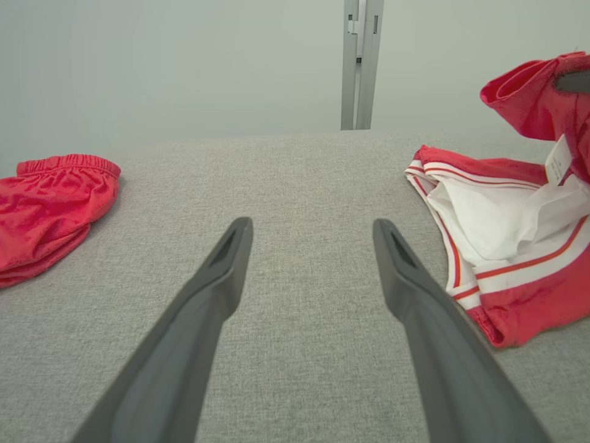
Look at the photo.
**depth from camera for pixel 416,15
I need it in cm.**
Looks like 62.8 cm.

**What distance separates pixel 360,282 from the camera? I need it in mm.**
The depth is 224 mm.

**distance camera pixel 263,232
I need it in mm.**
269 mm.

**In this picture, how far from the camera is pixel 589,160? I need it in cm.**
20.5 cm or so.

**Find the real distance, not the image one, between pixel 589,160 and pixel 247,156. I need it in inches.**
13.3 in or so.

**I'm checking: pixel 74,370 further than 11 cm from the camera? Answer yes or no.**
Yes.

